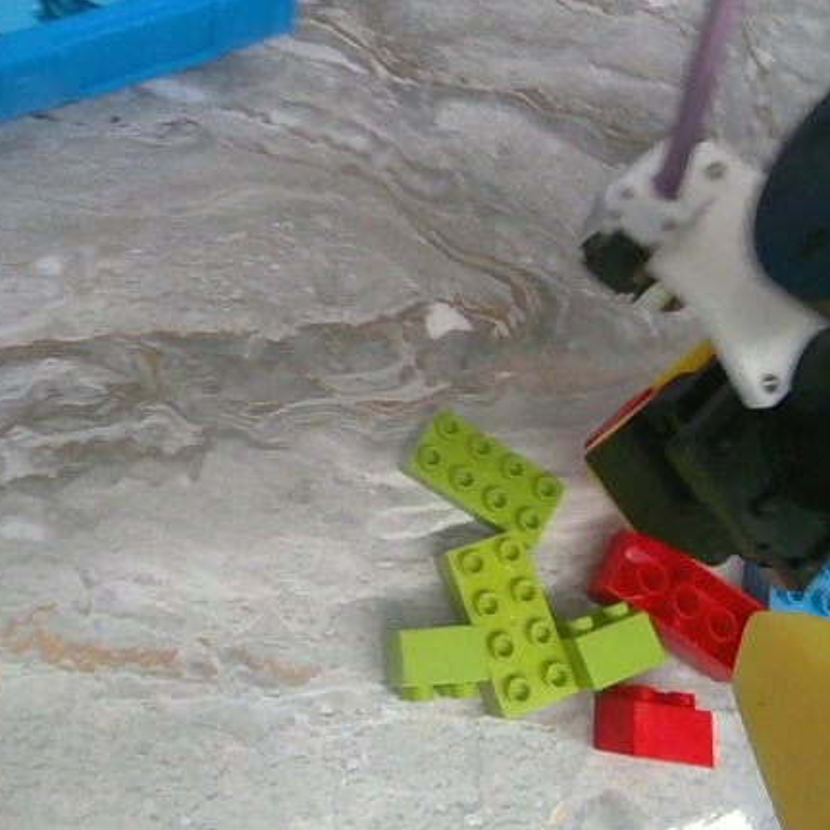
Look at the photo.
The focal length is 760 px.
Hmm, which would you say is smaller in real life, the red plastic brick located at (638, 721) or the lime green brick located at (466, 466)? Answer: the red plastic brick
For the lime green brick located at (466, 466), the stationary target, which direction must the red plastic brick located at (638, 721) be moved horizontally in the image? Answer: left
Toward the lime green brick located at (466, 466): must the lime-green brick located at (613, 644) shift left or right in the frame? Answer: left
Is the red plastic brick located at (638, 721) located up or down from the lime green brick located at (466, 466), as seen in the picture? Answer: down
Is a finger opening of 0.61 inches wide enough for the lime-green brick located at (613, 644)? Answer: nope
If someone slid the lime-green brick located at (613, 644) over to the lime green brick located at (466, 466), would it travel up or down in the frame? Answer: up
